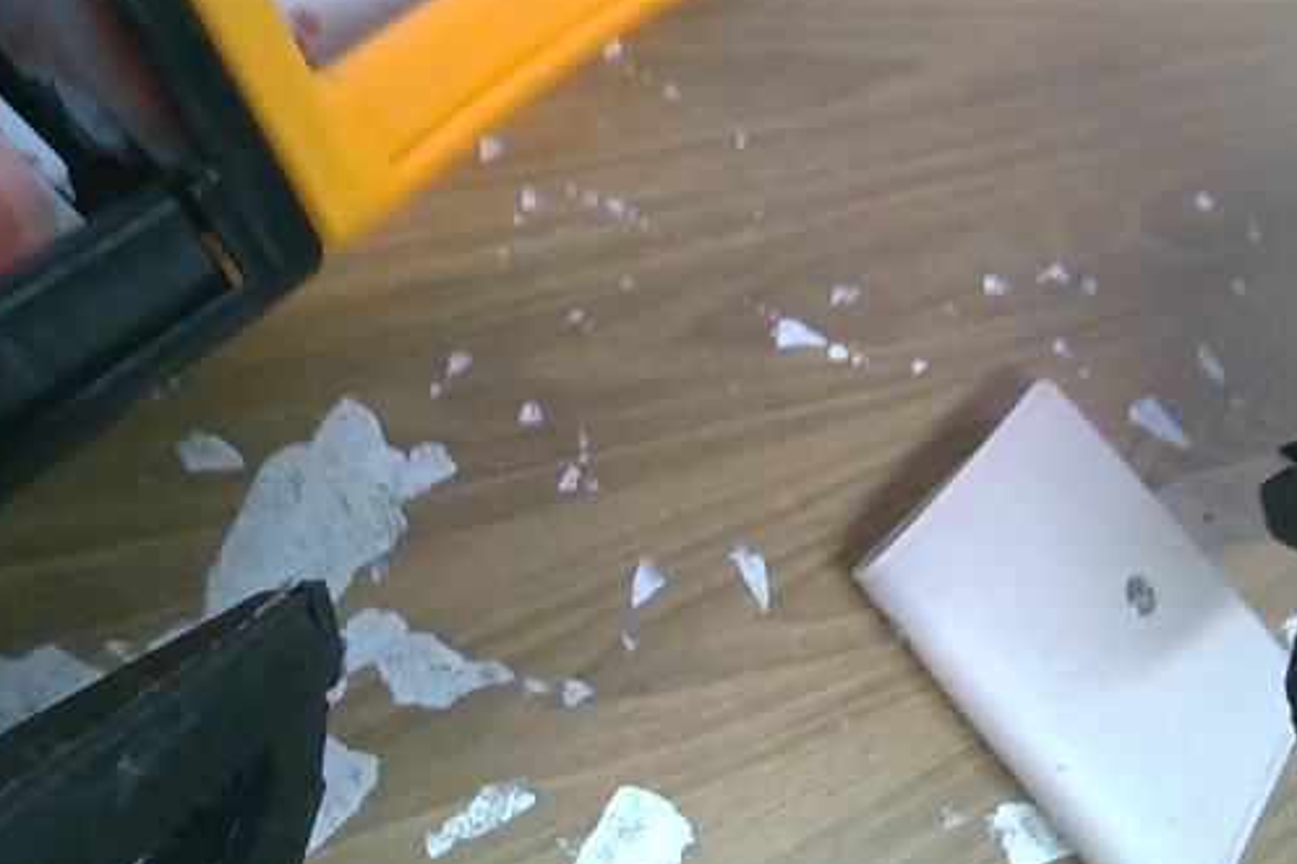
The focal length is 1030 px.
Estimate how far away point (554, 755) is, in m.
0.189
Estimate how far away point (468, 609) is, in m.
0.193
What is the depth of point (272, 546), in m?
0.182
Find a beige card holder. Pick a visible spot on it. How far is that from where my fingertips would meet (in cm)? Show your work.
Where the fingertips would meet: pixel (810, 652), depth ≈ 9.5 cm
Beige card holder: pixel (1076, 625), depth ≈ 23.7 cm
Forward = object depth - fingertip depth = 23.7 - 9.5 = 14.2 cm
Right of the fingertips ≈ 6.3 cm
Down from the fingertips ≈ 4.5 cm
Distance = √(forward² + right² + down²) = √(14.2² + 6.3² + 4.5²) = 16.2 cm
